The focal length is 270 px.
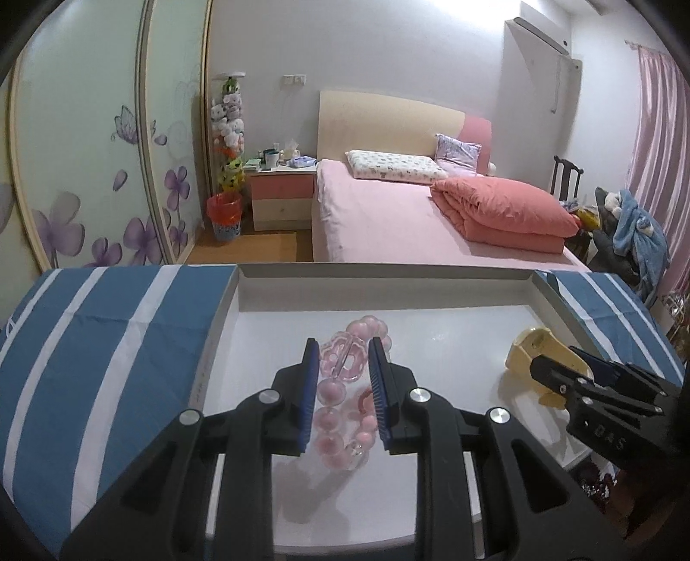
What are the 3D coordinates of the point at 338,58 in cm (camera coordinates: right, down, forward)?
(-4.2, -163.3, 143.3)

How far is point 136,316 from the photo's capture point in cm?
19.8

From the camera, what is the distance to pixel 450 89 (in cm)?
162.0

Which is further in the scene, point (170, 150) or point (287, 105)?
point (287, 105)

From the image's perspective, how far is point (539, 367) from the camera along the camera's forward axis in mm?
137

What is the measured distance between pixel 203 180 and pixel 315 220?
3.413 feet

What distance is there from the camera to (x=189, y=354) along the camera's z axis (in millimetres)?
178

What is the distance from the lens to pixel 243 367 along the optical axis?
176 mm

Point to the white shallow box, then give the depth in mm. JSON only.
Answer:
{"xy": [388, 280], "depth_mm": 240}

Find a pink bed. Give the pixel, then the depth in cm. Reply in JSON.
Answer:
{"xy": [388, 215], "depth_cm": 116.8}

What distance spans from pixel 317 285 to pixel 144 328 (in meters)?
0.17

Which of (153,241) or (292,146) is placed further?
(292,146)

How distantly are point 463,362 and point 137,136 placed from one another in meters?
1.47

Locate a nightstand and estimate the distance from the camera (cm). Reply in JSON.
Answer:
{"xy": [283, 193], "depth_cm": 169.7}

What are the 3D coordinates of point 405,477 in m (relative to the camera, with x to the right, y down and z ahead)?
(0.035, 0.114, 0.121)

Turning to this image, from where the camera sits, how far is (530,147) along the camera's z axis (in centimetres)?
193.2

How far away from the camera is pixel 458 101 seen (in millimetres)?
1679

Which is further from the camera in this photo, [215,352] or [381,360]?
[215,352]

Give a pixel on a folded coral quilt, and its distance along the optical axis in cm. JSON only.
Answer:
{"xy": [509, 211], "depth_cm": 94.5}

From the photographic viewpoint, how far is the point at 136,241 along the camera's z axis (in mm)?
980

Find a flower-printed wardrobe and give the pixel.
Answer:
(108, 172)

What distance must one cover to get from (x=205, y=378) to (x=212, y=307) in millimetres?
97

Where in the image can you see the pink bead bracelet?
(341, 389)
